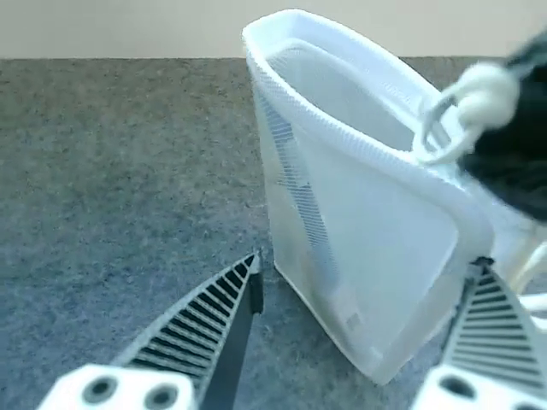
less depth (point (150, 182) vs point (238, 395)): point (238, 395)
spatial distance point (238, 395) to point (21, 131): 34.2 centimeters
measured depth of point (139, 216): 34.9 centimeters
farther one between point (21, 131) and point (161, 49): point (161, 49)
